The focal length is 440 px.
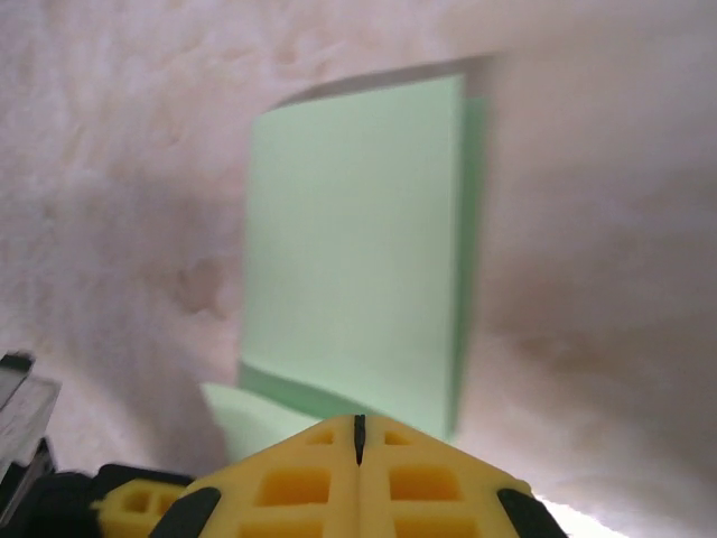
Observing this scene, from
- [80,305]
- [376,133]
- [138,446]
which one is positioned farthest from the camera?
[80,305]

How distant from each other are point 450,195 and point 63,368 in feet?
1.095

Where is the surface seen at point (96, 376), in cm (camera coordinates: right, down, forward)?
(-17.3, 6.7, 28.8)

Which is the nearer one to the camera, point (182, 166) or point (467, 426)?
point (467, 426)

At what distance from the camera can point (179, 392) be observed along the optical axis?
0.220 m

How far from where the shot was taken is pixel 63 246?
325 millimetres

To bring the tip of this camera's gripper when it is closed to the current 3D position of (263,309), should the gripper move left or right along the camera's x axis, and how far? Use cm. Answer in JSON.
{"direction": "left", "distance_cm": 3.9}

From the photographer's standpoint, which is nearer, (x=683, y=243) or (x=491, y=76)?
(x=683, y=243)

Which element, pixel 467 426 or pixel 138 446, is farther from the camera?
pixel 138 446

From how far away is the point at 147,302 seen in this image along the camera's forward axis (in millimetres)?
241

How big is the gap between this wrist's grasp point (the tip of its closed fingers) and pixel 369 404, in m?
0.051

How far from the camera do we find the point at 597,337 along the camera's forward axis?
0.101 m

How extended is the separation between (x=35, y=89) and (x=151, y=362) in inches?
11.20

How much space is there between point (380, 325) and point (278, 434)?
0.223 ft

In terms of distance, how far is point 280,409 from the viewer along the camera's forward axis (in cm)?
17.0

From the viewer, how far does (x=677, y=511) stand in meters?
0.092

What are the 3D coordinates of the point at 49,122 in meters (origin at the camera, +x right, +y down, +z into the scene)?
(-0.242, -0.118, 0.342)

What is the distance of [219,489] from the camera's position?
64mm

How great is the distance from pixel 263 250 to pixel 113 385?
0.545ft

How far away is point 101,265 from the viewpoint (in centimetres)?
28.1

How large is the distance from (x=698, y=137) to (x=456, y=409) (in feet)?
0.282

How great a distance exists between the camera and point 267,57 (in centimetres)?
17.5

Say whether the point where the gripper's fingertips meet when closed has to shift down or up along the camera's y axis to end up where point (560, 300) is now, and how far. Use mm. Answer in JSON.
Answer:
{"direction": "up", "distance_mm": 29}

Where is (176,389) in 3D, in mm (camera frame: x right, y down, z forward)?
(-92, 59, 222)

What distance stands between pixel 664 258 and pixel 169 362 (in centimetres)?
21.6

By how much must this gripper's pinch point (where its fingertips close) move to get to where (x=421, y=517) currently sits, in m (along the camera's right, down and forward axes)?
(0.008, -0.003, -0.035)

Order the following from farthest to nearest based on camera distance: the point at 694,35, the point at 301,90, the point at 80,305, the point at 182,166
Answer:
the point at 80,305
the point at 182,166
the point at 301,90
the point at 694,35
